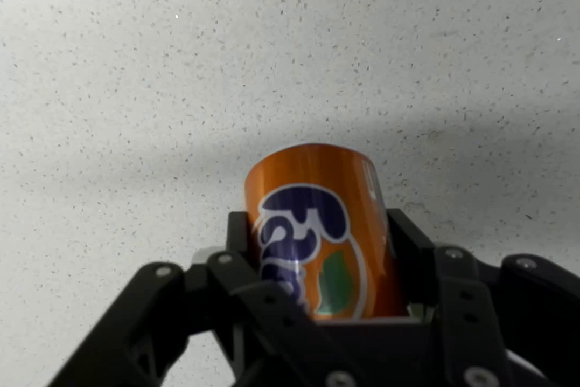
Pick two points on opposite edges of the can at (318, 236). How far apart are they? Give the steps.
Physical size ≈ 4.9 cm
Endpoints: (258, 249), (387, 222)
Size in the image = √((387 − 258)² + (249 − 222)²) = 132 px
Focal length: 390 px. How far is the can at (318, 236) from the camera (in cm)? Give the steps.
Distance = focal length × physical size ÷ size in the image = 390 × 4.9 ÷ 132 = 14.5 cm
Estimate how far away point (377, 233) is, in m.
0.139
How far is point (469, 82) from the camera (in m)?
0.281
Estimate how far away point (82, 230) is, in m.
0.376
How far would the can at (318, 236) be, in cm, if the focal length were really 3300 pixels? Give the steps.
Distance = focal length × physical size ÷ size in the image = 3300 × 4.9 ÷ 132 = 122.5 cm
